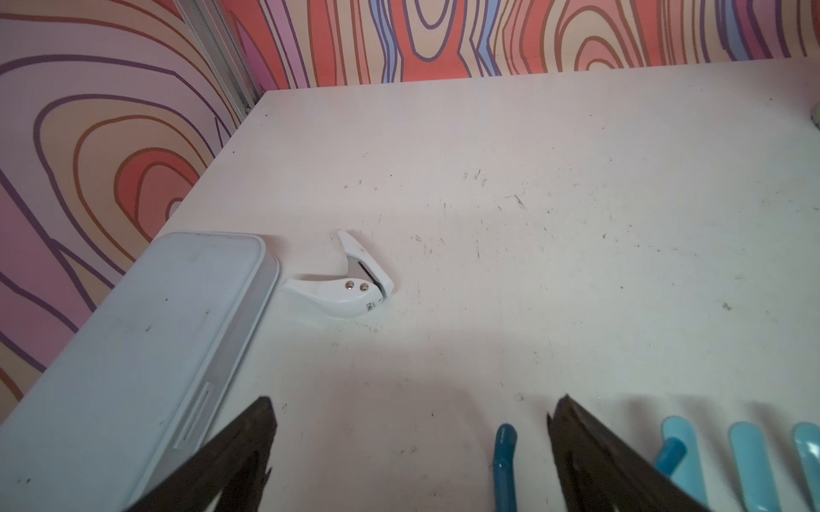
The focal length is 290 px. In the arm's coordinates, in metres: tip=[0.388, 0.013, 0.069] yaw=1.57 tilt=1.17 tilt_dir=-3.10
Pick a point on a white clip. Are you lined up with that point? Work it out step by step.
White clip: at (348, 295)
Spot straight below the gripper: (421, 444)
Offset right in the image ≈ -0.039 m
Offset up in the image ≈ 0.067 m
Image right, in the arm's axes = (cos(yaw), sin(yaw)) = (cos(1.57), sin(1.57)) = (0.001, 1.000)
Image up, in the arm's axes = (-sin(yaw), cos(yaw)) = (-1.000, 0.001)
Move = offset right · image right + offset up · image up = -0.039 · (0.001, 1.000) + 0.067 · (-1.000, 0.001) = (-0.067, -0.039) m
New position = tip + move = (0.388, 0.013) + (-0.067, -0.039) = (0.321, -0.026) m
Length of the move = √((-0.067)² + (-0.039)²) = 0.078 m
Lined up (within 0.02 m)? 0.078 ≥ 0.02, so no
